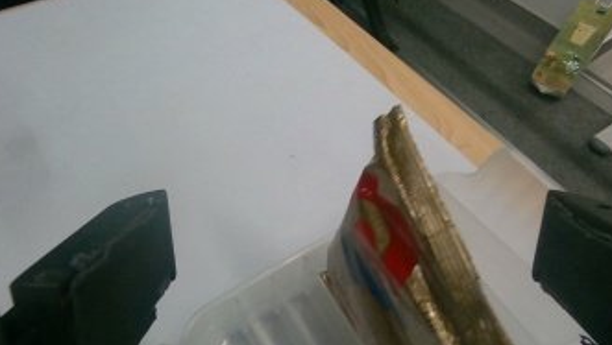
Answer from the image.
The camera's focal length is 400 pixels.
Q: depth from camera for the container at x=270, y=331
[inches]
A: 10.8 inches.
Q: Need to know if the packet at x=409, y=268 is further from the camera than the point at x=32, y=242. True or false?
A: False.
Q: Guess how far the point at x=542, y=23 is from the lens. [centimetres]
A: 147.7 centimetres.
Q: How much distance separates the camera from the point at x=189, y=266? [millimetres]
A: 301 millimetres.
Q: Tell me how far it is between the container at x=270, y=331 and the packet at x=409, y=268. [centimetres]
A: 18.1 centimetres.
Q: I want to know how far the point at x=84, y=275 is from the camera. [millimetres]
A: 62 millimetres.
